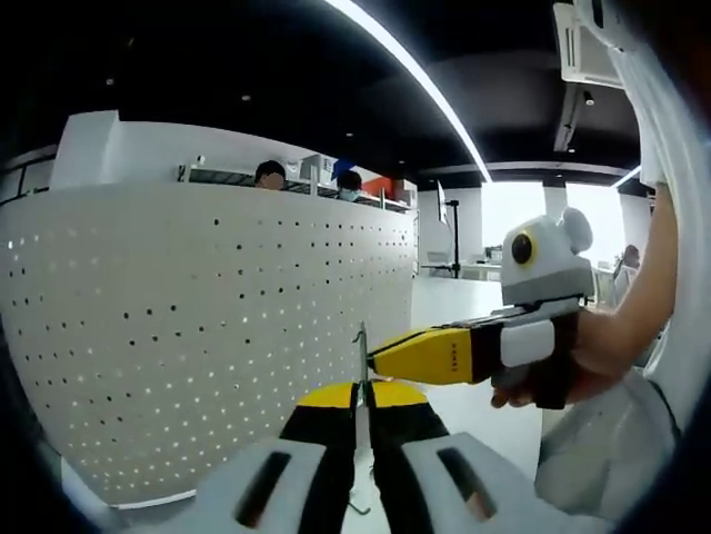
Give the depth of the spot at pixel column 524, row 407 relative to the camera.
That's 1 ft.
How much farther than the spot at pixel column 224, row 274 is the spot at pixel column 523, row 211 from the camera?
Looks like 13 ft.
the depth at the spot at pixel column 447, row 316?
3 ft, roughly.
